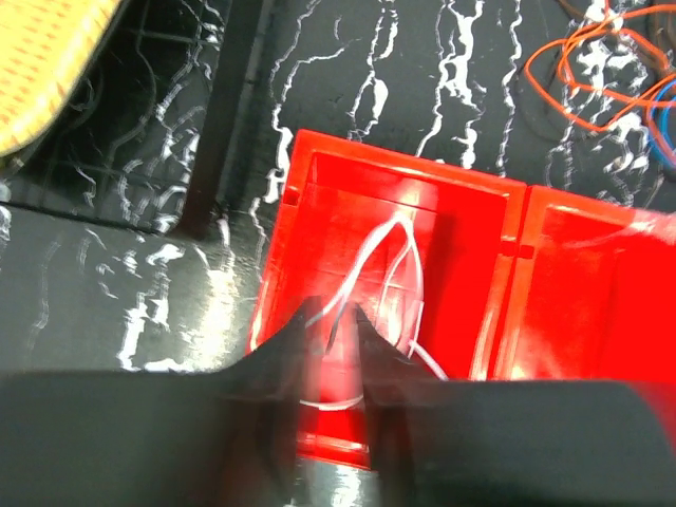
Sideways distance, fingertips to the red tray at pixel <345, 185>? Tell me briefly.
Answer: Estimate: 0.2 inches to the right.
What's the remaining forward stroke to the red tray at pixel <345, 185>? Tell me briefly.
Answer: Approx. 4.7 inches.
